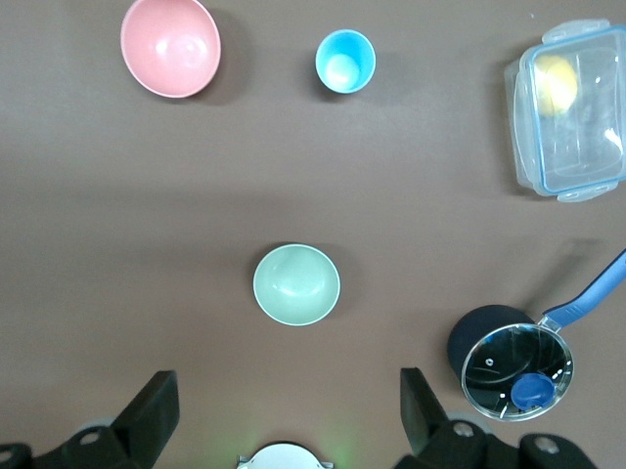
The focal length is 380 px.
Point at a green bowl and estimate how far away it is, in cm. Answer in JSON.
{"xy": [296, 285], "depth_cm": 64.1}
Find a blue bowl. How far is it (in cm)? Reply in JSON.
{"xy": [346, 56], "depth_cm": 54.8}
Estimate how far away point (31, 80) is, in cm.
57.8
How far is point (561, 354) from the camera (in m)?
0.565
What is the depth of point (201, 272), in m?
0.644
